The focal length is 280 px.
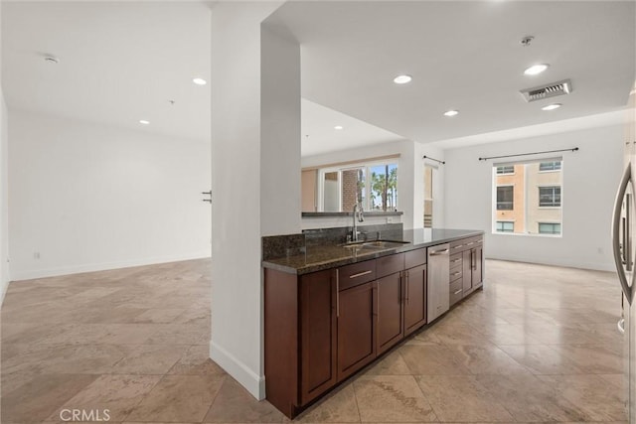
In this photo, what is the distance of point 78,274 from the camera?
197 inches

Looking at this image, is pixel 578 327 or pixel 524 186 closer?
pixel 578 327

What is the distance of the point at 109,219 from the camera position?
5449 millimetres

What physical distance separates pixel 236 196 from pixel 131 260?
5005 millimetres

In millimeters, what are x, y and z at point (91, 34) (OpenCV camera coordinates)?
(-2008, -1580, 2488)

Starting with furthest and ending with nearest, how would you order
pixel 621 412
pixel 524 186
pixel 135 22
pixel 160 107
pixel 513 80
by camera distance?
pixel 524 186
pixel 160 107
pixel 513 80
pixel 135 22
pixel 621 412

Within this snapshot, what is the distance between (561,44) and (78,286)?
21.2ft

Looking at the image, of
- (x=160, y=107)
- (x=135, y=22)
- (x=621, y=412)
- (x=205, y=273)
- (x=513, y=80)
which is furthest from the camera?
(x=205, y=273)

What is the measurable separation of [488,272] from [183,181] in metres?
6.70

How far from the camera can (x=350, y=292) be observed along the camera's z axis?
1.89 metres

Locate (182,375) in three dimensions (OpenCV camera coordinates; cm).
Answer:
(-99, 120, 204)

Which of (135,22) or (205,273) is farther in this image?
(205,273)

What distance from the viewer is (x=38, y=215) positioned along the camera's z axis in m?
4.75

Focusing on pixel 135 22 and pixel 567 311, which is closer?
pixel 135 22

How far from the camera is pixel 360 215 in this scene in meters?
3.06

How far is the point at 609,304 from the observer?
3.55 m

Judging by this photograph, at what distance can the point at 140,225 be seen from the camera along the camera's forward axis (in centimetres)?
584

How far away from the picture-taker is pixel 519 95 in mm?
3189

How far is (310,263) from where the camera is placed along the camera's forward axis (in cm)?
169

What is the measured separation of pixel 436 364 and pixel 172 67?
3859mm

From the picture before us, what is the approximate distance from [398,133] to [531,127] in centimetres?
265

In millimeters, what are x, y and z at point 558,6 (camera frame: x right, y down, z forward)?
(1561, -1333, 1815)

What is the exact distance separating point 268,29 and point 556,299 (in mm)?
4664
